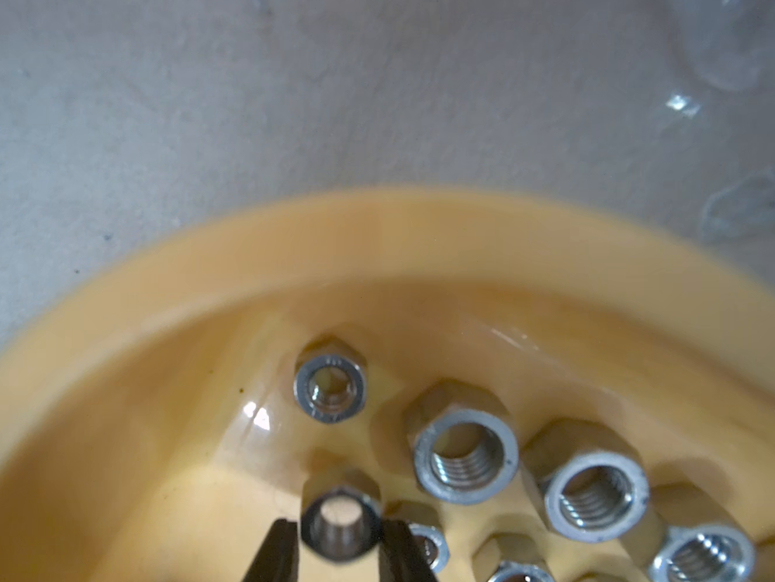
The gap between the jaw tips and the silver nut seen at (515, 579) is about 2.1 inches.
